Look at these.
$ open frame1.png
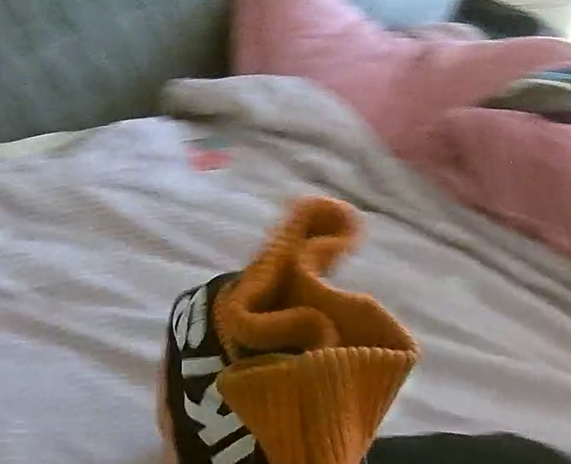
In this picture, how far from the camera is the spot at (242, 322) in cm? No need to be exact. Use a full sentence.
From the viewpoint of this photo, the spot at (242, 322) is 9 cm away.
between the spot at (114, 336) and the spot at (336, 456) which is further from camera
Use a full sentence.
Comparing the spot at (114, 336) with the spot at (336, 456), the object at greater depth is the spot at (114, 336).
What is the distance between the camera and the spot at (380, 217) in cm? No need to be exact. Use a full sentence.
The distance between the lens and the spot at (380, 217) is 52 cm.
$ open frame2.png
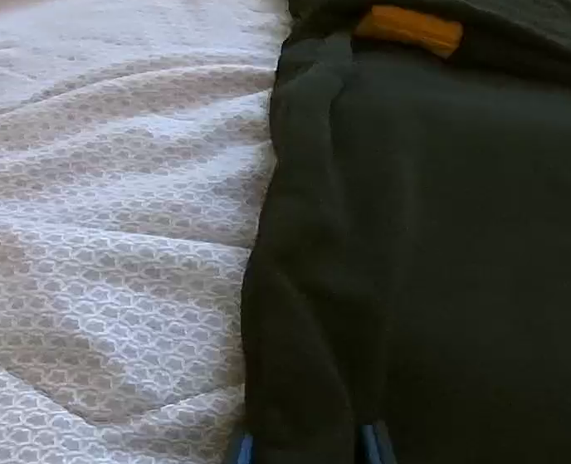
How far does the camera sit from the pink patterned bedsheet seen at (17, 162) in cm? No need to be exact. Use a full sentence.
Measured from the camera, the pink patterned bedsheet seen at (17, 162) is 16 cm away.
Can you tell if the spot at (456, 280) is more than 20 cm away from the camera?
No.
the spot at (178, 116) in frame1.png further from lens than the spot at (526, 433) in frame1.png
Yes.
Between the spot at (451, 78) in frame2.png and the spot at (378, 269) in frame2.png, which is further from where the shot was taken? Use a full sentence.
When the spot at (378, 269) in frame2.png and the spot at (451, 78) in frame2.png are compared by camera distance, the farther is the spot at (451, 78) in frame2.png.
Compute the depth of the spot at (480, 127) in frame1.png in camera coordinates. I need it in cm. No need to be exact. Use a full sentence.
Judging by eye, the spot at (480, 127) in frame1.png is 54 cm from the camera.
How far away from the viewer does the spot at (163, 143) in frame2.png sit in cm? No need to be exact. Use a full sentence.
The distance from the camera to the spot at (163, 143) in frame2.png is 17 cm.
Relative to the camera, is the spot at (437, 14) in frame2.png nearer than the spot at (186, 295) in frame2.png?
No.
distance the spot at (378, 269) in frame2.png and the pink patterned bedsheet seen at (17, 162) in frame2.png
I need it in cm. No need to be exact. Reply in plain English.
Straight-line distance, the spot at (378, 269) in frame2.png to the pink patterned bedsheet seen at (17, 162) in frame2.png: 12 cm.
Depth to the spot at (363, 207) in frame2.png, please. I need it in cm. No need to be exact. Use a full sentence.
From the lens, the spot at (363, 207) in frame2.png is about 14 cm away.
